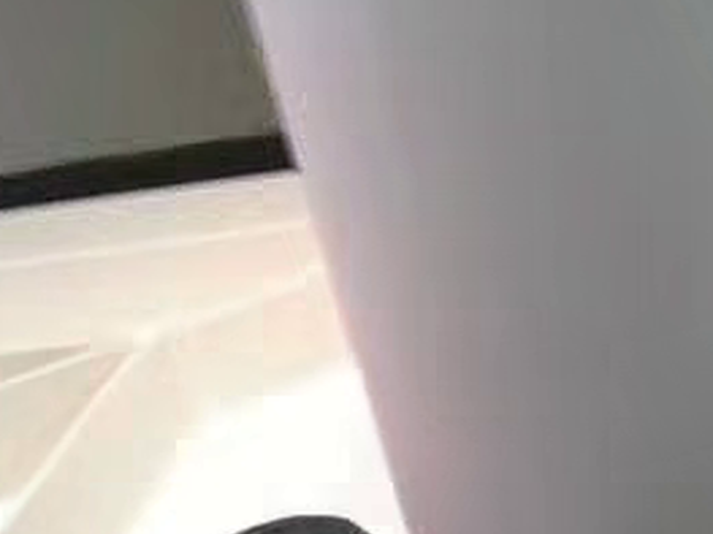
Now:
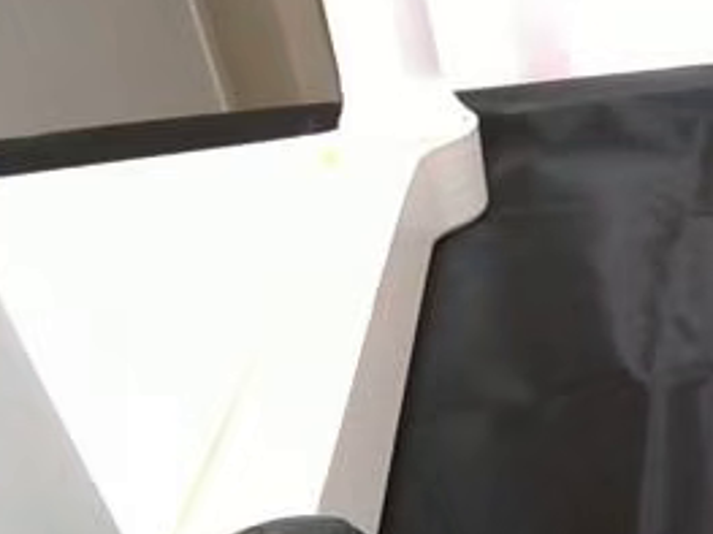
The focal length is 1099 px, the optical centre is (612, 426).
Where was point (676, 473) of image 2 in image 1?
out of view
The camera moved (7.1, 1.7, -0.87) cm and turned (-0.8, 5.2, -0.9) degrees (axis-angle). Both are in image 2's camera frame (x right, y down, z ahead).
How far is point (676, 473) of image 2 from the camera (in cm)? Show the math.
Match in image 1: out of view, so can't triangulate
Depth by eye ≈ 27.5 cm
